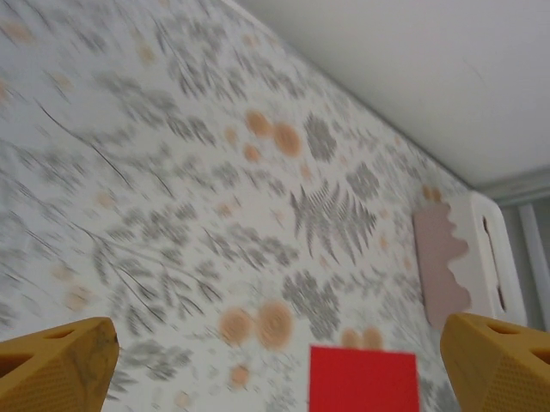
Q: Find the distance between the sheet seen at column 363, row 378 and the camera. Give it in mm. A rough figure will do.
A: around 358 mm
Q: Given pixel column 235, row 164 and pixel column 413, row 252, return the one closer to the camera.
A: pixel column 235, row 164
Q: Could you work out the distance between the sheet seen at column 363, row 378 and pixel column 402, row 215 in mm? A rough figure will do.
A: around 241 mm
